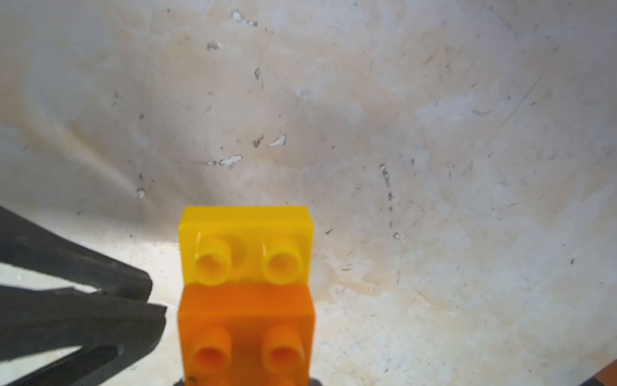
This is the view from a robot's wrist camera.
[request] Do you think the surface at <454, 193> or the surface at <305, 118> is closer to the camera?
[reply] The surface at <305, 118>
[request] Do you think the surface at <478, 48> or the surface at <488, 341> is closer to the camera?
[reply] The surface at <478, 48>
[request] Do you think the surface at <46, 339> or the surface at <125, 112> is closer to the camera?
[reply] The surface at <46, 339>
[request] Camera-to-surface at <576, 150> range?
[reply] 6.5 inches
